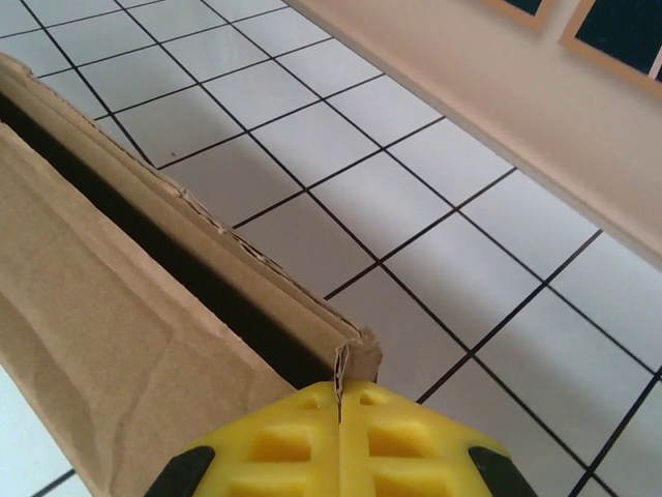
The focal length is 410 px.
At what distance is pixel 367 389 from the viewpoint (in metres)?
0.08

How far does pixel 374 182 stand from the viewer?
1.285ft

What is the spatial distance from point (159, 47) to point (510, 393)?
1.731 ft

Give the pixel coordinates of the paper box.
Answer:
(124, 311)

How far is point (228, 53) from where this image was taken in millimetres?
498

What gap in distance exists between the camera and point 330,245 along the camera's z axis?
1.130 ft

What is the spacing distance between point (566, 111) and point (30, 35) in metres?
0.61

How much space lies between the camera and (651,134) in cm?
34.7

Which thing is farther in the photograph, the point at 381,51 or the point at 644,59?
the point at 381,51

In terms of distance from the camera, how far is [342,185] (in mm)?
385

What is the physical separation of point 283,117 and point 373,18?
0.684 feet

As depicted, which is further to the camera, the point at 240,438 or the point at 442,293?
the point at 442,293

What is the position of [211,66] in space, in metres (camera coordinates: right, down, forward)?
(-0.141, -0.219, 0.479)

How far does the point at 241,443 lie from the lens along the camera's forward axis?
65 mm

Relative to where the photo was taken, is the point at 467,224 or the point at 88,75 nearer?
the point at 467,224

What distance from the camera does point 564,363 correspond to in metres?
0.30

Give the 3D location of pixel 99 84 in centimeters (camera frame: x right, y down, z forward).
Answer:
(-25.3, -18.5, 44.4)

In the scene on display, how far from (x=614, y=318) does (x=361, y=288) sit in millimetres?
207
